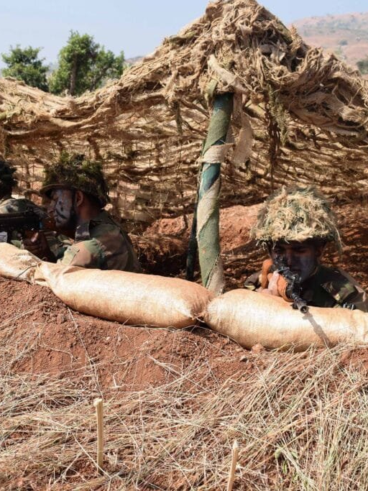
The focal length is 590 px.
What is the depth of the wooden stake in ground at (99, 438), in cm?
202.9
